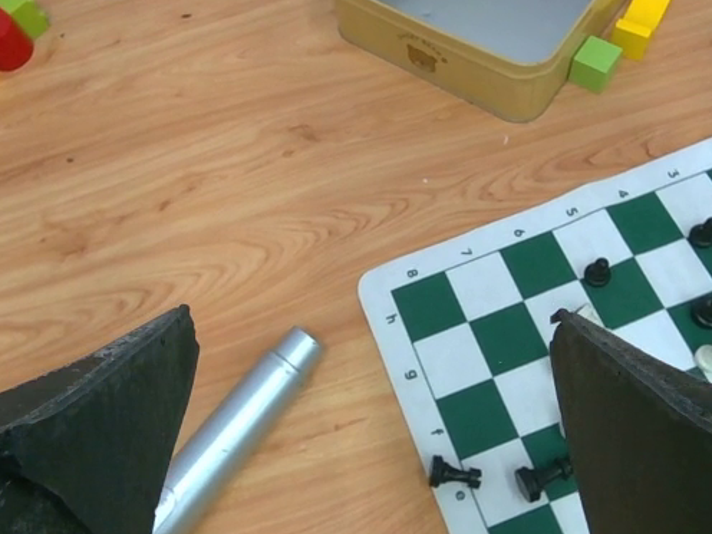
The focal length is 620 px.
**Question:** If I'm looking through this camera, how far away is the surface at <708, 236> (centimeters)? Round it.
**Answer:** Roughly 37 cm.

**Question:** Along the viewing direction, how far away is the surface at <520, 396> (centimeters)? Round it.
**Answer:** Roughly 36 cm.

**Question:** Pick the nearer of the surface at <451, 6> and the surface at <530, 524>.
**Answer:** The surface at <530, 524>.

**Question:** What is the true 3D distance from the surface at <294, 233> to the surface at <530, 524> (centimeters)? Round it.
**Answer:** Roughly 23 cm.

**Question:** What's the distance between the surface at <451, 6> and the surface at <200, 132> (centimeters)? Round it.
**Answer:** Roughly 22 cm.

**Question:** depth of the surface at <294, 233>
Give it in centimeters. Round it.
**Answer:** Roughly 42 cm.

